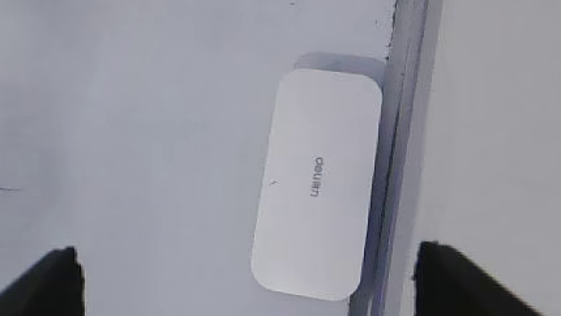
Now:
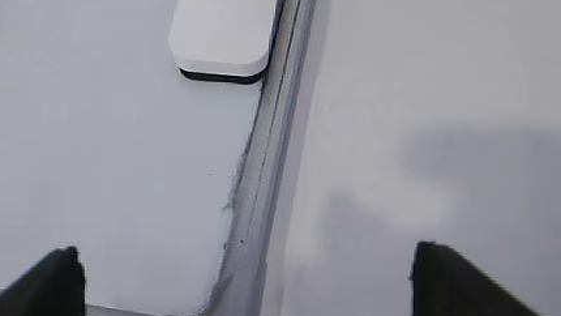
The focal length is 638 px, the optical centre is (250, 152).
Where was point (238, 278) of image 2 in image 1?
out of view
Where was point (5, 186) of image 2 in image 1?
out of view
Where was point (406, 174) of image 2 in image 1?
out of view
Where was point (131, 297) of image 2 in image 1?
out of view
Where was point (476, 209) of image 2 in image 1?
out of view
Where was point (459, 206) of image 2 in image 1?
out of view
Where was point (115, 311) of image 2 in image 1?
out of view
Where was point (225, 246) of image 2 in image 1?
out of view
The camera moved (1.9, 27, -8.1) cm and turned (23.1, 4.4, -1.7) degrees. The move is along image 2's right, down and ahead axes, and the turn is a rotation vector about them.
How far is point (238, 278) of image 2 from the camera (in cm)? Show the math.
Match in image 1: out of view, so can't triangulate
Depth by eye ~ 32.0 cm
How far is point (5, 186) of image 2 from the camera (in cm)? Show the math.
Match in image 1: out of view, so can't triangulate
Depth by eye ~ 36.8 cm
